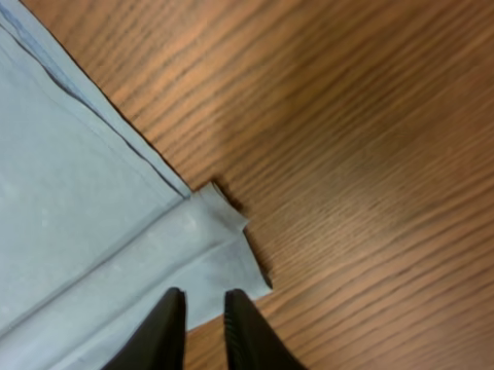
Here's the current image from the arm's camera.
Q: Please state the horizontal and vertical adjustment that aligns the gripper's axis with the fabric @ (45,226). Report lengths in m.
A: 0.105 metres left, then 0.046 metres down
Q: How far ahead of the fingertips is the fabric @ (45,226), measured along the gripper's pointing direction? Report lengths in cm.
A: 11.5 centimetres
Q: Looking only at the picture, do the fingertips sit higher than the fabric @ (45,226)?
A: no
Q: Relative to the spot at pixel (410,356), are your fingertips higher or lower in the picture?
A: higher
